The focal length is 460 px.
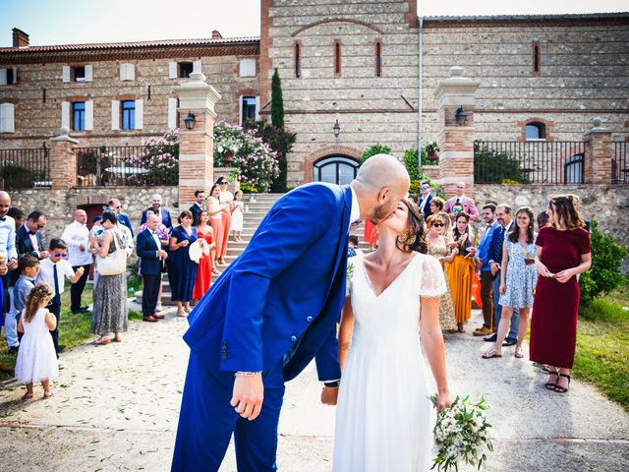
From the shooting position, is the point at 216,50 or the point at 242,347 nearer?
the point at 242,347

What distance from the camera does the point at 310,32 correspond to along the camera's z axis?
23609 mm

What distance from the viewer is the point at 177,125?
1033 inches

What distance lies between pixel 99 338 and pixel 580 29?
2632cm

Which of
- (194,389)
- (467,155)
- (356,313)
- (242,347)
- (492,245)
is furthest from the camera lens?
(467,155)

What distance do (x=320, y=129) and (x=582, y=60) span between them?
13729mm

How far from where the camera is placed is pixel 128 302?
35.5 ft

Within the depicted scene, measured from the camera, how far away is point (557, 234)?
5.43 meters

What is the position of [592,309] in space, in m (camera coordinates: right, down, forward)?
(5.73, 1.51, 9.44)

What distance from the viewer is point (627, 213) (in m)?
14.9

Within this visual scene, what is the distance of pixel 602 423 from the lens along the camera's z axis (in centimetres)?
445

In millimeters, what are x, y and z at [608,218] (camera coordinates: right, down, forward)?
(9614, -562, 14945)

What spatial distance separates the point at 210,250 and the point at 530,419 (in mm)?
7638

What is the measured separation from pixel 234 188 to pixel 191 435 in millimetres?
13037

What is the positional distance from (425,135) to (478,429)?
22215 mm

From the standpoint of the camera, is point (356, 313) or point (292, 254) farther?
point (356, 313)

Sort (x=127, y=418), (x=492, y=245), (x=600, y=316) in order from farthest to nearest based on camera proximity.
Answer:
(x=600, y=316)
(x=492, y=245)
(x=127, y=418)

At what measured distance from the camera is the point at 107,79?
1059 inches

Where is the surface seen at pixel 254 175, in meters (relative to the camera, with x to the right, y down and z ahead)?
(-2.31, -2.31, 17.45)

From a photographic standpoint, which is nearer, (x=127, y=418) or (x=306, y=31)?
(x=127, y=418)

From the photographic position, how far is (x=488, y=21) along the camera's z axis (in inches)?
914

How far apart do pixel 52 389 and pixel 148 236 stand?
13.3 feet

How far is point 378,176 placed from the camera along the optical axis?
233 cm
